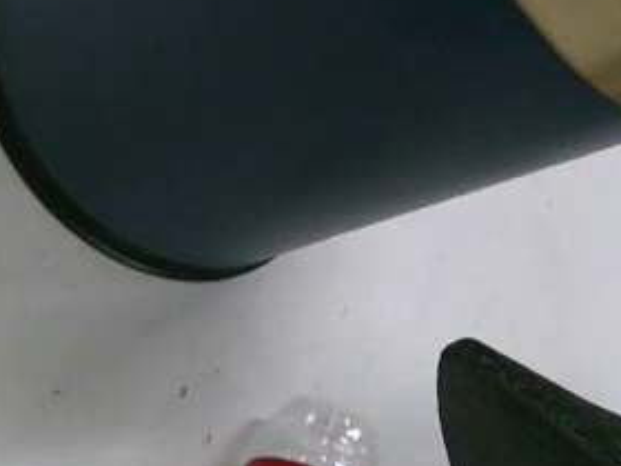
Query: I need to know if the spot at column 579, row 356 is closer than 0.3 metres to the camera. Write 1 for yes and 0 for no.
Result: 0
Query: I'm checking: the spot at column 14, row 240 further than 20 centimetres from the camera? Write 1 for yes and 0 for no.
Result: 1
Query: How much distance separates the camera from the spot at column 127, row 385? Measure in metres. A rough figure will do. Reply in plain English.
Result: The spot at column 127, row 385 sits 0.40 metres from the camera.
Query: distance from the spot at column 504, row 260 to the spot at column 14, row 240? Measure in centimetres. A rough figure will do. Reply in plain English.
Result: A straight line from the spot at column 504, row 260 to the spot at column 14, row 240 would be 39 centimetres long.
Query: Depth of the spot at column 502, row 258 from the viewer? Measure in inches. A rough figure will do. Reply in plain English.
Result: Measured from the camera, the spot at column 502, row 258 is 26 inches away.
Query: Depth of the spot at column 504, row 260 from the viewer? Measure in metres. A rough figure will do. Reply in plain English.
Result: Seen from the camera, the spot at column 504, row 260 lies at a depth of 0.65 metres.
